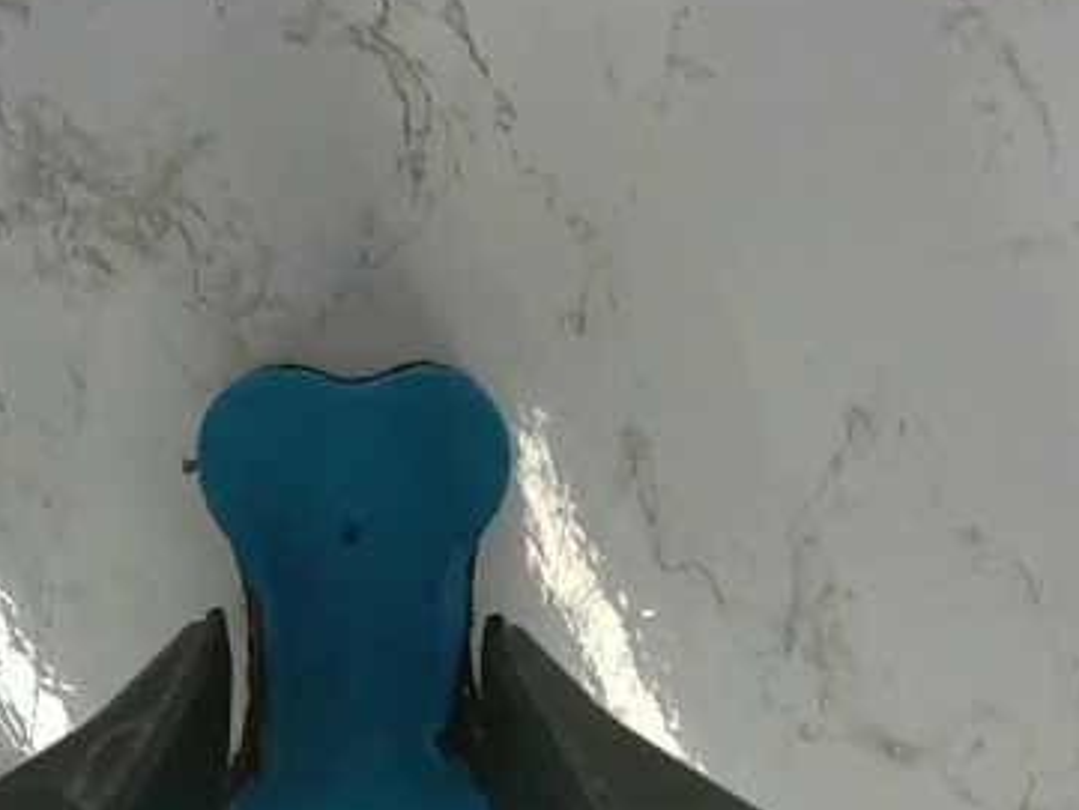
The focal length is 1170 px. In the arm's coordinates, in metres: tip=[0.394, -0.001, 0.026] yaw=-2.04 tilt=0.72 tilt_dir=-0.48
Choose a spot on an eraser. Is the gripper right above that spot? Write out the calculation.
Eraser: pixel (354, 500)
Going straight down, the gripper lands at: (353, 650)
Error right in the image ≈ 0.000 m
Error up in the image ≈ 0.020 m
Image right, in the arm's axes = (cos(yaw), sin(yaw)) = (cos(-2.04), sin(-2.04)) = (-0.452, -0.892)
Image up, in the arm's axes = (-sin(yaw), cos(yaw)) = (0.892, -0.452)
Move = error right × image right + error up × image up = 0.000 × (-0.452, -0.892) + 0.020 × (0.892, -0.452) = (0.018, -0.009) m
New position = tip + move = (0.394, -0.001) + (0.018, -0.009) = (0.412, -0.010) m
Distance to move = √(0.018² + (-0.009)²) = 0.02012 m
Lined up (within 0.02 m)? 0.02012 ≥ 0.02, so no
